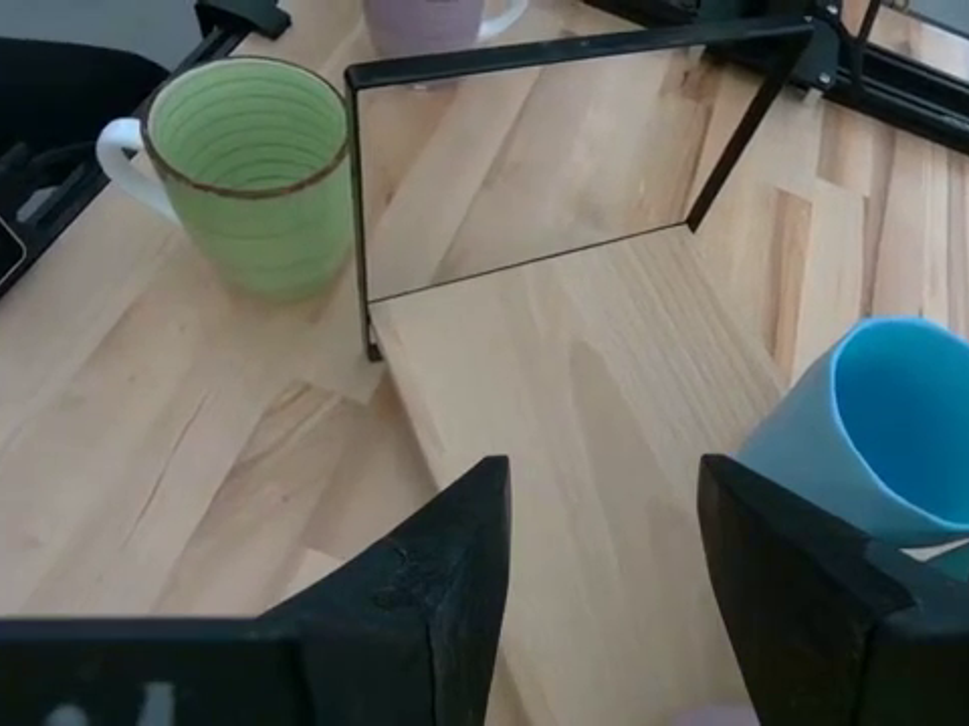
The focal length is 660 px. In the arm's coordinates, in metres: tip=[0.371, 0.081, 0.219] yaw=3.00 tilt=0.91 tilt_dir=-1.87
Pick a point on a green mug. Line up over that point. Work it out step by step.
Green mug: at (255, 172)
Going straight down, the gripper lands at: (473, 653)
Gap right in the image ≈ -0.134 m
Gap up in the image ≈ 0.217 m
Image right, in the arm's axes = (cos(yaw), sin(yaw)) = (cos(3.00), sin(3.00)) = (-0.990, 0.141)
Image up, in the arm's axes = (-sin(yaw), cos(yaw)) = (-0.141, -0.990)
Move = gap right * image right + gap up * image up = -0.134 * (-0.990, 0.141) + 0.217 * (-0.141, -0.990) = (0.102, -0.234) m
New position = tip + move = (0.371, 0.081) + (0.102, -0.234) = (0.473, -0.153) m
Distance to move = sqrt(0.102^2 + (-0.234)^2) = 0.255 m
Already lined up (within 0.02 m)? 0.255 >= 0.02, so no
